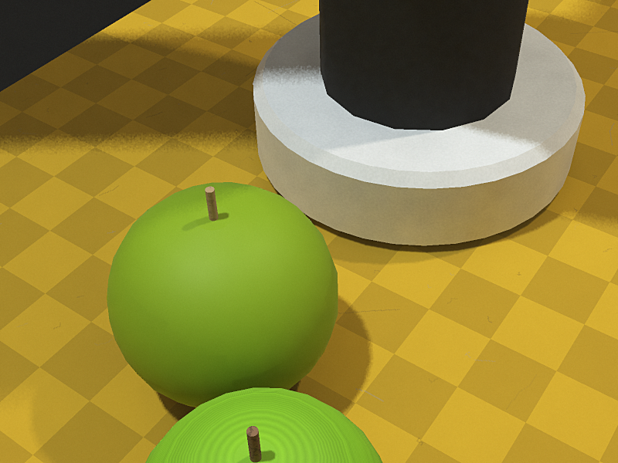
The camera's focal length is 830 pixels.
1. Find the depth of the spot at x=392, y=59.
0.277 metres
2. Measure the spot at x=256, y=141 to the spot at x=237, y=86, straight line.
0.042 metres
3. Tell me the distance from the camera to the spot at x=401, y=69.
0.278 metres
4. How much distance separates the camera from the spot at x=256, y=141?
0.349 metres
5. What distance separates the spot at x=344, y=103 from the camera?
0.304 metres
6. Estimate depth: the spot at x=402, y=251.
0.301 metres
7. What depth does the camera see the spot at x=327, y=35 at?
0.294 metres
